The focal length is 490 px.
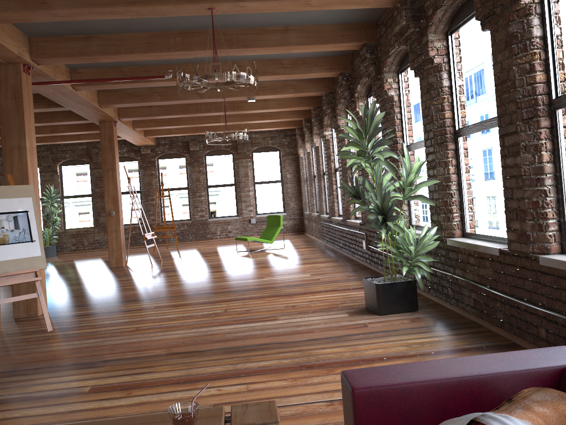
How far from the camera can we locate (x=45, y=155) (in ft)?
48.1

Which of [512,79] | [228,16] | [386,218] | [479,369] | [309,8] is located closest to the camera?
[479,369]

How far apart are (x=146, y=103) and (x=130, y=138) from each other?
4.33 metres

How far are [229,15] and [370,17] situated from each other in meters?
1.80

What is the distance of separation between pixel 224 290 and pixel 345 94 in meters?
3.61

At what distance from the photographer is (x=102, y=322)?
5.36 metres

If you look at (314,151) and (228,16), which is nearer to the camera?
(228,16)

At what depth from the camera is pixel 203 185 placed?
15297 mm

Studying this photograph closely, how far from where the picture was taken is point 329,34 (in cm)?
631

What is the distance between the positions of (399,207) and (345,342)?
2709 mm

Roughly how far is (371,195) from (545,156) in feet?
5.83

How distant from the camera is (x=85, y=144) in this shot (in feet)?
49.0

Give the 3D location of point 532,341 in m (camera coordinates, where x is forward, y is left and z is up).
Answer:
(3.47, -1.77, -1.07)

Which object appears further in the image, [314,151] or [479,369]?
[314,151]

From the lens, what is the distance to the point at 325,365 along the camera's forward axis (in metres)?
3.48

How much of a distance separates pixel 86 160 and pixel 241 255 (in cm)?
703

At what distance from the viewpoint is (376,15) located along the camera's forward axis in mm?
6128

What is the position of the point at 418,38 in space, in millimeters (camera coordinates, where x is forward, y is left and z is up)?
(4910, -1361, 1516)

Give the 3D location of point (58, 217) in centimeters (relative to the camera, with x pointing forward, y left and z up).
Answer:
(1429, 654, -81)

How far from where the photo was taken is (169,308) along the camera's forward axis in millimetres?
5807

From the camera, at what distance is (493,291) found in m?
3.91

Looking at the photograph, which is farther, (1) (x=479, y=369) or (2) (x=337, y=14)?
(2) (x=337, y=14)

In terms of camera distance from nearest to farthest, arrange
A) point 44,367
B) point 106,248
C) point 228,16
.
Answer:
point 44,367
point 228,16
point 106,248
